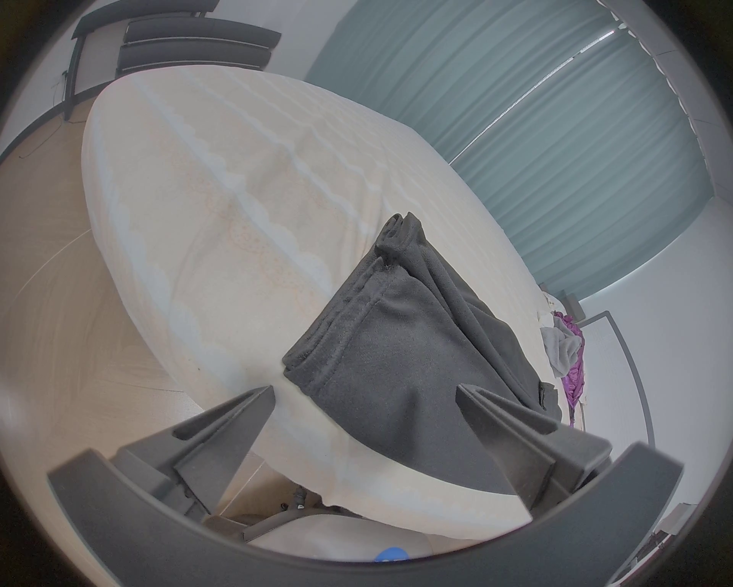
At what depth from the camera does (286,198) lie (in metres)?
0.135

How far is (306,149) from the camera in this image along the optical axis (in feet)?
0.591

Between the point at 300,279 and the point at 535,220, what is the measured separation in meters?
1.889

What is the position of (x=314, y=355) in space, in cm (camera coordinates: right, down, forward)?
(-2.6, 3.1, 9.4)

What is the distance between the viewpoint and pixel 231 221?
10.0cm

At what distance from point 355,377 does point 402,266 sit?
0.290ft

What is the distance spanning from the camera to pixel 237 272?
93 millimetres

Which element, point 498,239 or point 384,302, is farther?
point 498,239

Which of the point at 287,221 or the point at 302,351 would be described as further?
the point at 287,221

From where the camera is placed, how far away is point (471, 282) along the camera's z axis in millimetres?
277

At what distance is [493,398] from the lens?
0.070 metres

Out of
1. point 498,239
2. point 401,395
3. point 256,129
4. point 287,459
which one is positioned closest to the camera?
point 287,459

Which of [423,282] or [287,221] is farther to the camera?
[423,282]

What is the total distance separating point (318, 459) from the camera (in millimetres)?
82

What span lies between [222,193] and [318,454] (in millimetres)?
164

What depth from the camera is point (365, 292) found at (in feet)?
0.416

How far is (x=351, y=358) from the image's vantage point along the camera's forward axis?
4.20 inches

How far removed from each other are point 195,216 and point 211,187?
0.093 ft

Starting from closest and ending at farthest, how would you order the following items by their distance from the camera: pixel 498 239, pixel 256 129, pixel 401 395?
1. pixel 401 395
2. pixel 256 129
3. pixel 498 239

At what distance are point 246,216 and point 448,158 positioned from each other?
68.72 inches

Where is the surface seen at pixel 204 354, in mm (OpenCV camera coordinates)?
(-75, 28, 74)

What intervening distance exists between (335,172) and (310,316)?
0.166m

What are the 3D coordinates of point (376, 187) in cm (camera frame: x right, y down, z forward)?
(1.4, -13.3, 23.0)
